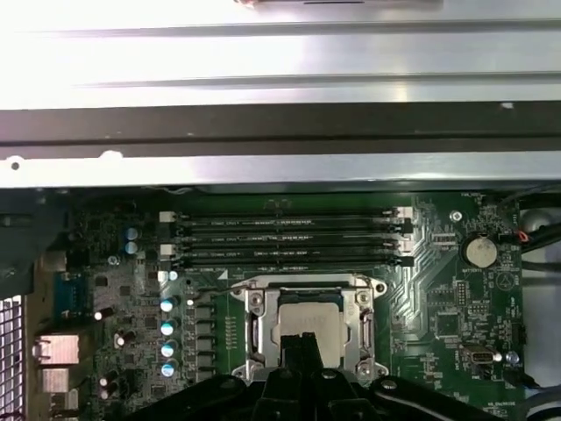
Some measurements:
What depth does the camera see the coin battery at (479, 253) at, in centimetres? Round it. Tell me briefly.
Close to 22 cm.

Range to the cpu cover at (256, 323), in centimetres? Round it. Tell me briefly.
Approximately 22 cm.

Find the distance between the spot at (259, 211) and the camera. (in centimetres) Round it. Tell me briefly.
Around 23 cm.

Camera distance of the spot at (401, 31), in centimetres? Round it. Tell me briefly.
Looks like 26 cm.

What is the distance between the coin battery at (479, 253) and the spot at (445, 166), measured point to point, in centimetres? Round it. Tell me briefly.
Around 17 cm, point to point.

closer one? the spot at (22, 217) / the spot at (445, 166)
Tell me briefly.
Should be the spot at (445, 166).

